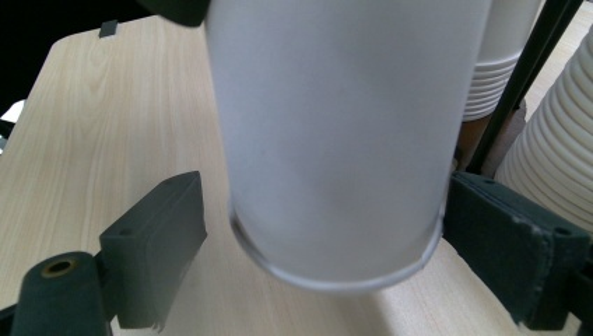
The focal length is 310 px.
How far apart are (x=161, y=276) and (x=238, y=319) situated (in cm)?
9.9

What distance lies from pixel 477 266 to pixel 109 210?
0.714ft

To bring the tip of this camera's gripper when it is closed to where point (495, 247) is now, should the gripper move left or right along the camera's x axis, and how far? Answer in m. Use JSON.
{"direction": "right", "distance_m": 0.038}

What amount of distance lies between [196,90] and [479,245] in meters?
0.275

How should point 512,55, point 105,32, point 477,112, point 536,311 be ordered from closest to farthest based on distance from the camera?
point 536,311, point 512,55, point 477,112, point 105,32

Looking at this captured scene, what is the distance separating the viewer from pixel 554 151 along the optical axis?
128 mm

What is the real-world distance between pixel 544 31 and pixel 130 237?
158 mm

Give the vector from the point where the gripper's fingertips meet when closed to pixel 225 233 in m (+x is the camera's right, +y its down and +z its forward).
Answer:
(-0.052, 0.034, 0.075)

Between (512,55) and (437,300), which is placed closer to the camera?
(437,300)

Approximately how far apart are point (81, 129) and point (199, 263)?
189 mm

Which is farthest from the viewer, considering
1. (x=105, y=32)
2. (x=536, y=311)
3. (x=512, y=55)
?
(x=105, y=32)

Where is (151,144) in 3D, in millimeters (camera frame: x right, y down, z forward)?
(-118, -18, 247)

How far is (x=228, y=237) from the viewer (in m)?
0.185

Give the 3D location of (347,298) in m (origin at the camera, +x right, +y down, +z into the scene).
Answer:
(0.026, 0.067, 0.155)

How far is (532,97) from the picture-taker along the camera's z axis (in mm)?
236

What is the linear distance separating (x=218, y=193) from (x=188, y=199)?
0.127 meters

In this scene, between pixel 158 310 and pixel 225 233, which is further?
pixel 225 233

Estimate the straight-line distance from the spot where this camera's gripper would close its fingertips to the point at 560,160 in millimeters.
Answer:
103

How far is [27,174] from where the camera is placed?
239mm

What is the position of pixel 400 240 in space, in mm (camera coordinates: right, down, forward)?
(25, 17, 72)

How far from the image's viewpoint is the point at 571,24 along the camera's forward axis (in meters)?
0.300

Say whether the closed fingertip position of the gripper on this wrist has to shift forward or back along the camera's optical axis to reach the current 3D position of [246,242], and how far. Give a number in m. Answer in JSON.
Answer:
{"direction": "back", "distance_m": 0.020}

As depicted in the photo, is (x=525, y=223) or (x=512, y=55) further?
(x=512, y=55)

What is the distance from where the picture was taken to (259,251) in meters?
0.089

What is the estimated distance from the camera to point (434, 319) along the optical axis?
0.145 meters

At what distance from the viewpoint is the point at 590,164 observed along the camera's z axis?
116 millimetres

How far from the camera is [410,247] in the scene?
7.0 cm
